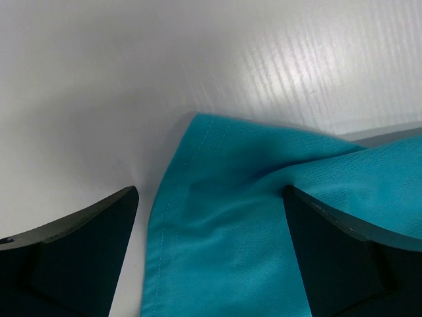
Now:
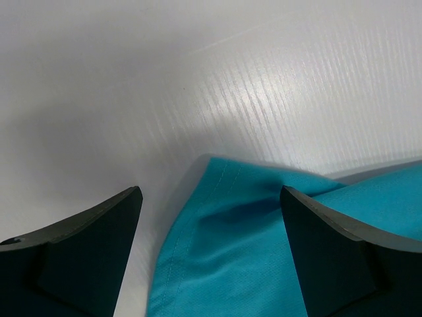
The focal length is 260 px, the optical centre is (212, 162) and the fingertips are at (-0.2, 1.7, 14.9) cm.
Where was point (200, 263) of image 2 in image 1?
[195, 227]
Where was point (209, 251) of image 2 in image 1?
[203, 213]
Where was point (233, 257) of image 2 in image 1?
[230, 221]
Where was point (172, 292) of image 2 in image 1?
[168, 255]
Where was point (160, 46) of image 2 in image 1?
out of view
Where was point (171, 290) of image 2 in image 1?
[166, 254]
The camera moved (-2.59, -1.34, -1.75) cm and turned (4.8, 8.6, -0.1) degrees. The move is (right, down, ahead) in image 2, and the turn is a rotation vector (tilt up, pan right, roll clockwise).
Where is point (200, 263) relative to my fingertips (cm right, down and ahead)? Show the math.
In image 1: (195, 227)
Lens distortion: small
Without the rotation = (195, 227) rotated by (-4.8, -8.6, 0.1) degrees = (154, 252)
Parallax in x = 154 − 200 = -46 px
Pixels from centre = 154 − 212 = -58 px
Depth = (focal length × move right − pixels from centre × move ahead) / parallax = (260 × (-2.59) − (-58) × (-1.75)) / (-46) = (-673.4 − 101.5) / (-46) = -774.9 / (-46) = 16.8 cm
Right of the camera = (x − centre x) × depth / focal length = (200 − 212) × 16.8 / 260 = -0.8 cm
Down from the camera = (y − centre y) × depth / focal length = (263 − 162) × 16.8 / 260 = 6.5 cm
From the fingertips = (right, down, depth) − fingertips = (-0.8, 6.5, 16.8) − (-0.2, 1.7, 14.9) = (-0.6, 4.8, 1.9) cm
Would closing now pinch that exact spot? no
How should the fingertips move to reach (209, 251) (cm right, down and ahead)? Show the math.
In image 1: (203, 213)
Lens distortion: small
Without the rotation = (203, 213) rotated by (-4.8, -8.6, 0.1) degrees = (163, 237)
Parallax in x = 163 − 209 = -46 px
Pixels from centre = 163 − 212 = -49 px
Depth = (focal length × move right − pixels from centre × move ahead) / parallax = (260 × (-2.59) − (-49) × (-1.75)) / (-46) = (-673.4 − 85.75) / (-46) = -759.15 / (-46) = 16.5 cm
Right of the camera = (x − centre x) × depth / focal length = (209 − 212) × 16.5 / 260 = -0.2 cm
Down from the camera = (y − centre y) × depth / focal length = (251 − 162) × 16.5 / 260 = 5.6 cm
From the fingertips = (right, down, depth) − fingertips = (-0.2, 5.6, 16.5) − (-0.2, 1.7, 14.9) = (0.0, 3.9, 1.6) cm
Would closing now pinch that exact spot? no
